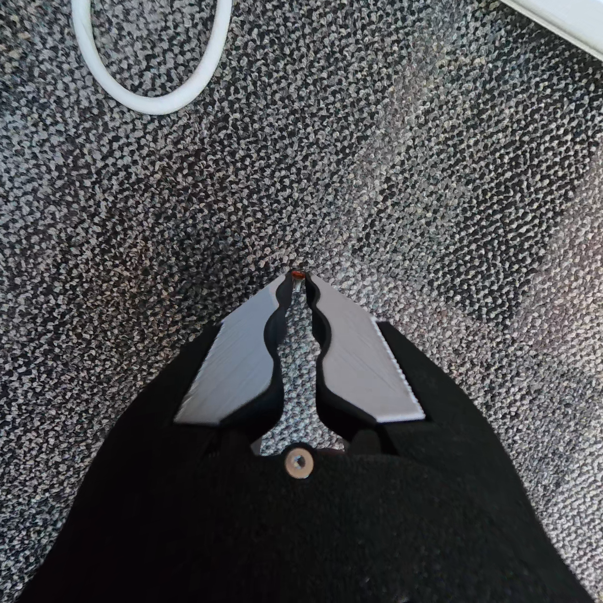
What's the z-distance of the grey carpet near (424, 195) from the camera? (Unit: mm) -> Its depth is about 191 millimeters.
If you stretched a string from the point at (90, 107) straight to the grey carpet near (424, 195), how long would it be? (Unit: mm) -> approx 241 millimeters
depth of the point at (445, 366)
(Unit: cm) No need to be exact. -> It's about 20 centimeters away.
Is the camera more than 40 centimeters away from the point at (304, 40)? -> No
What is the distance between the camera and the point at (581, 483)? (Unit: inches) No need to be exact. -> The camera is 8 inches from the point at (581, 483).
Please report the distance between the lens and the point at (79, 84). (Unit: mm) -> Its depth is about 169 millimeters.
